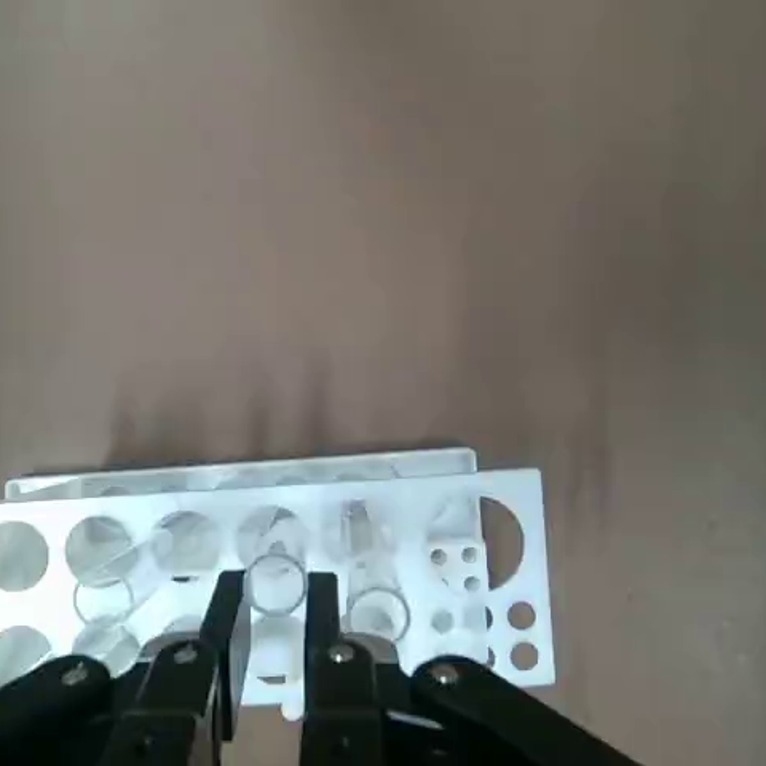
Input: Could you estimate how far the test tube @ (276, 570) is from the camera?
A) 7 inches
B) 25 inches
C) 13 inches
D) 4 inches
Output: A)
